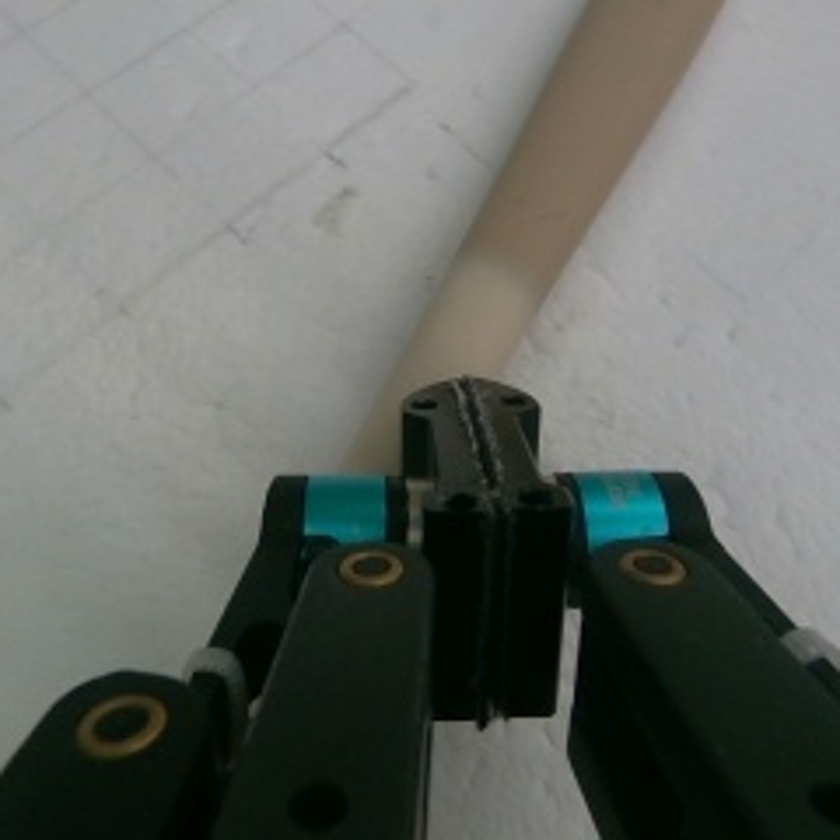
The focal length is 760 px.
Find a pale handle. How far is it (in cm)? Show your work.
Position in the image: (554, 194)
Edges: (485, 204), (570, 253)
Size in pixels = √((570 − 485)² + (253 − 204)²) = 98 px
Physical size ≈ 1.8 cm
Distance from the camera = focal length × physical size / size in pixels = 760 × 1.8 / 98 = 14.0 cm
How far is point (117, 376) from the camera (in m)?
0.123
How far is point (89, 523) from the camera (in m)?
0.114
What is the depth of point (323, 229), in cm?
13.5
